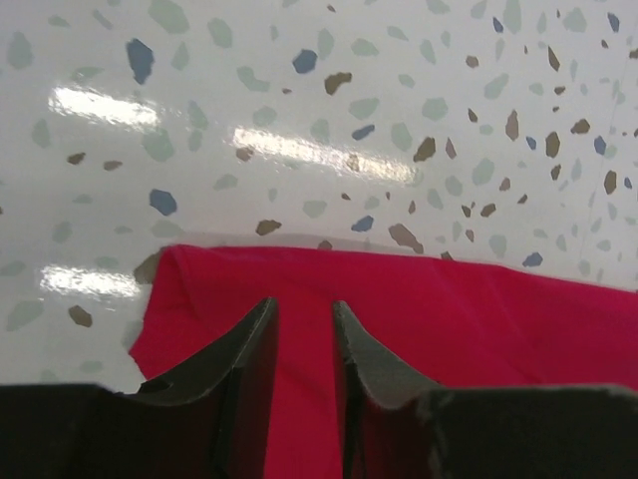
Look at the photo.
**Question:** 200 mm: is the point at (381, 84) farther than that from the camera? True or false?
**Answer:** True

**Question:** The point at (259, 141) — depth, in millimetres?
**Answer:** Approximately 224 mm

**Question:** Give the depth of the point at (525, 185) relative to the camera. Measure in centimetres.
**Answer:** Approximately 29 cm

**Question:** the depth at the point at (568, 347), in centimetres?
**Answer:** Approximately 31 cm

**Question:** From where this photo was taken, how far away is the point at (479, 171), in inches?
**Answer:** Approximately 11 in

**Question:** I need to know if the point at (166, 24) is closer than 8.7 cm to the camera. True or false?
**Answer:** False

